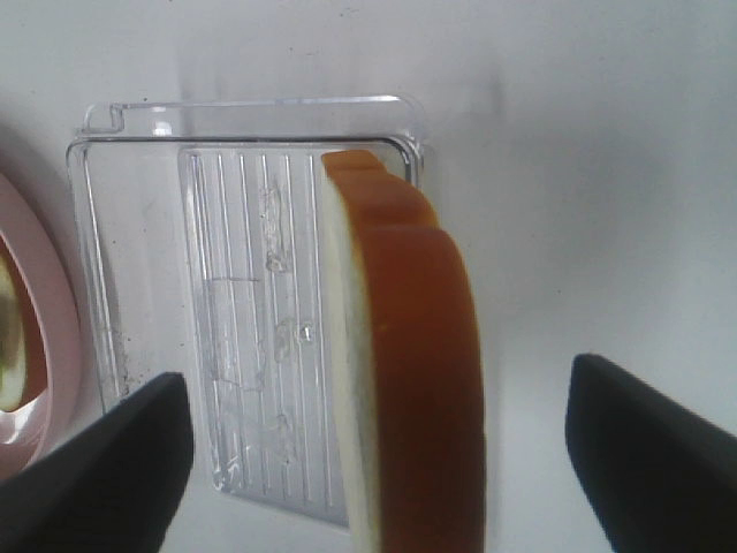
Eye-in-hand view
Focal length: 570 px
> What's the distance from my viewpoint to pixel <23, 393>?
approximately 30.0cm
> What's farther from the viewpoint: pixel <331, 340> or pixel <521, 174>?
pixel <331, 340>
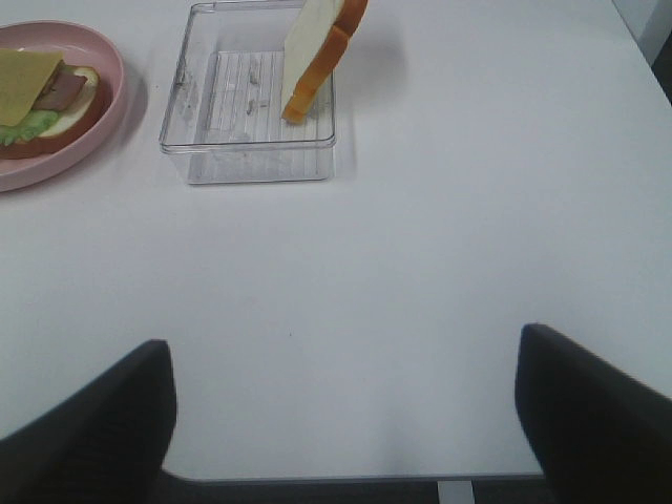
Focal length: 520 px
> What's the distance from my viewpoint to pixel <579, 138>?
approximately 45.1cm
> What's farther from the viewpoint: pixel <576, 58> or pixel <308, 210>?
pixel <576, 58>
